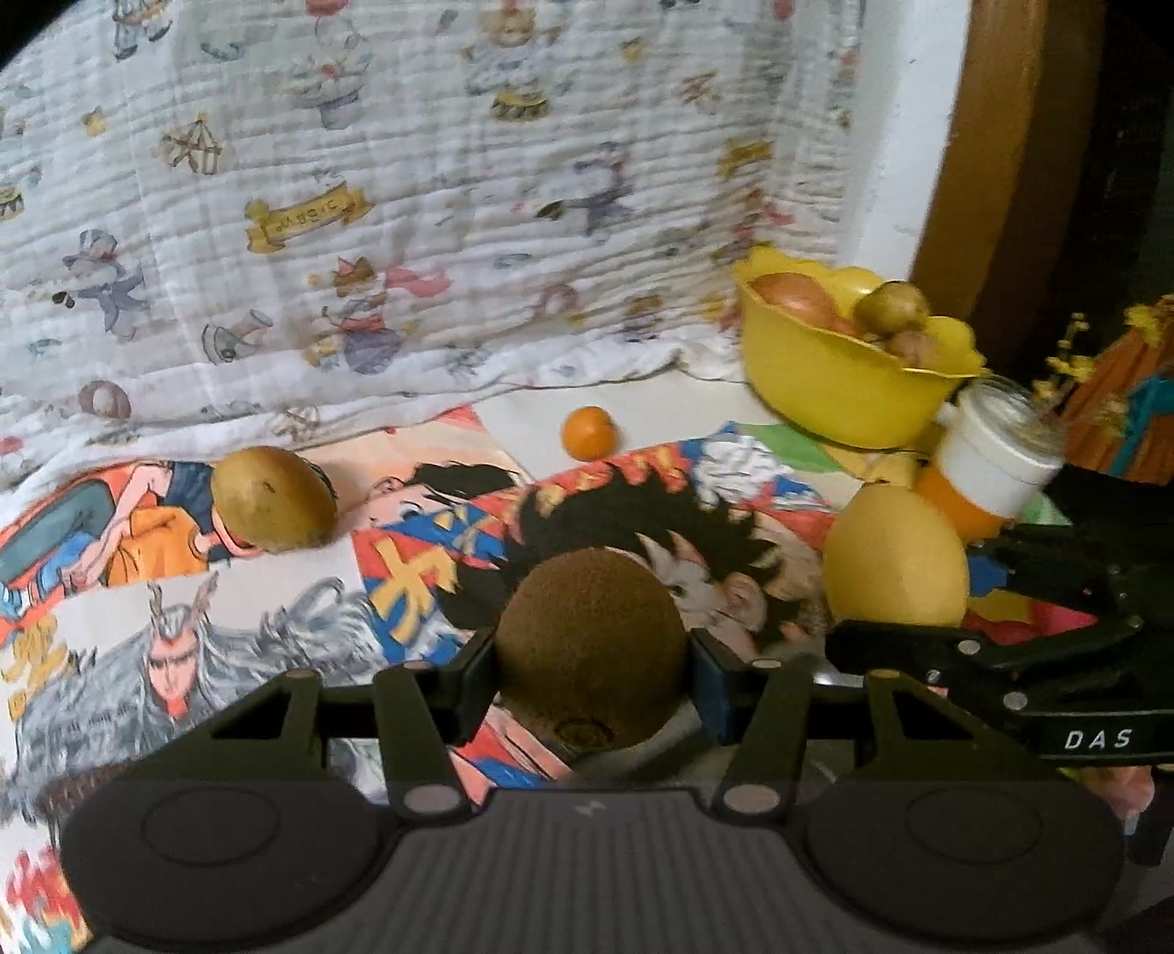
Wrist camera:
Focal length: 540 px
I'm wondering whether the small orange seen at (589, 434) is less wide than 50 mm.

Yes

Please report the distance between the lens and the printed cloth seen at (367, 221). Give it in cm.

Roughly 25.4 cm

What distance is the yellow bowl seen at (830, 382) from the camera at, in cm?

Roughly 33.2 cm

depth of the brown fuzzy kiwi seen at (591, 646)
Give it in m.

Roughly 0.133 m

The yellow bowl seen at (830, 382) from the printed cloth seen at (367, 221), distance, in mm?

Roughly 304 mm

